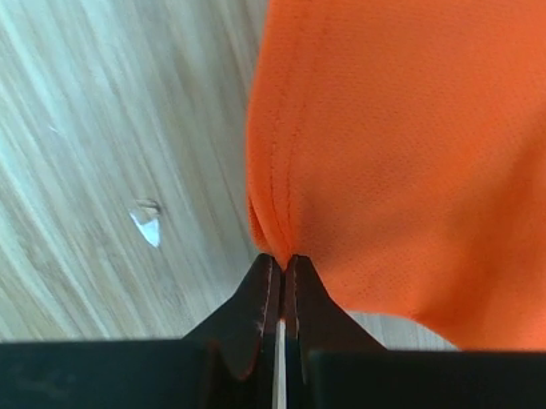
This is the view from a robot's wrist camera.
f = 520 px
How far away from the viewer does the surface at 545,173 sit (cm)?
14.1 cm.
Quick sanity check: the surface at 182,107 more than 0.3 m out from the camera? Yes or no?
No.
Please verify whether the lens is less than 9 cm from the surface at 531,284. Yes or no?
No.
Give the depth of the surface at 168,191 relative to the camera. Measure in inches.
5.4 in.
